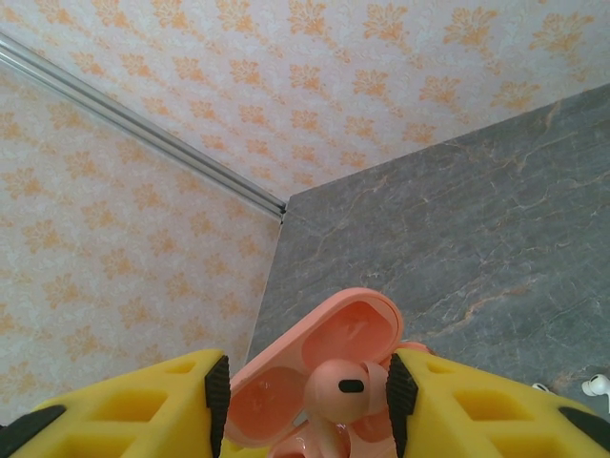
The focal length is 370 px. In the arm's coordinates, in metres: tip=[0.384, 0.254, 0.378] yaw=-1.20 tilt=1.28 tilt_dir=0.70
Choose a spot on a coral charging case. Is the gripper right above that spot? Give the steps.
Coral charging case: pixel (355, 326)
Going straight down, the gripper lands at: (354, 380)
Gap right in the picture ≈ 0.006 m
Gap up in the picture ≈ 0.013 m
Picture right, in the arm's axes = (cos(yaw), sin(yaw)) = (cos(-1.20), sin(-1.20)) = (0.362, -0.932)
Picture up, in the arm's axes = (-sin(yaw), cos(yaw)) = (0.932, 0.362)
Move = gap right * picture right + gap up * picture up = 0.006 * (0.362, -0.932) + 0.013 * (0.932, 0.362) = (0.014, -0.001) m
New position = tip + move = (0.384, 0.254) + (0.014, -0.001) = (0.398, 0.253) m
Distance to move = sqrt(0.014^2 + (-0.001)^2) = 0.014 m
Lined up (within 0.02 m)? 0.014 < 0.02, so yes
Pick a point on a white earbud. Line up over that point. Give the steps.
White earbud: pixel (596, 386)
Going straight down, the gripper lands at: (354, 380)
Gap right in the picture ≈ -0.007 m (as if seen from straight overhead; perspective puts the point's pixel right of the landing spot)
Gap up in the picture ≈ 0.065 m
Picture right, in the arm's axes = (cos(yaw), sin(yaw)) = (cos(-1.20), sin(-1.20)) = (0.362, -0.932)
Picture up, in the arm's axes = (-sin(yaw), cos(yaw)) = (0.932, 0.362)
Move = gap right * picture right + gap up * picture up = -0.007 * (0.362, -0.932) + 0.065 * (0.932, 0.362) = (0.058, 0.030) m
New position = tip + move = (0.384, 0.254) + (0.058, 0.030) = (0.442, 0.284) m
Distance to move = sqrt(0.058^2 + 0.030^2) = 0.065 m
Lined up before the move (within 0.02 m)? 0.065 >= 0.02, so no
